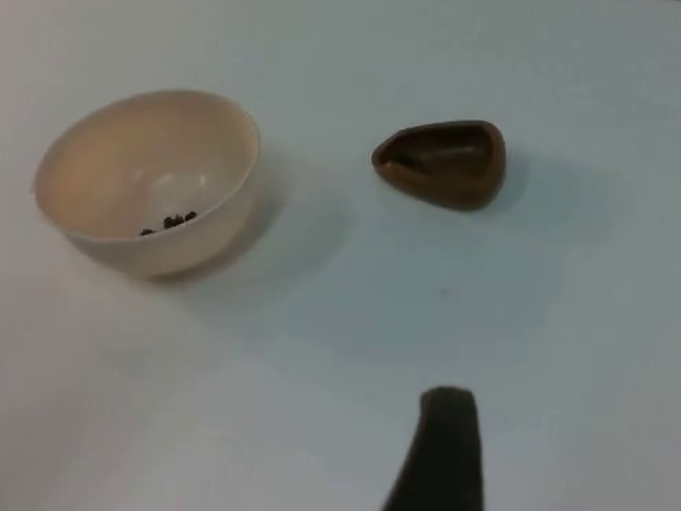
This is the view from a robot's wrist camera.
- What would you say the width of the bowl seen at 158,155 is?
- Best guess: 0.139 m.
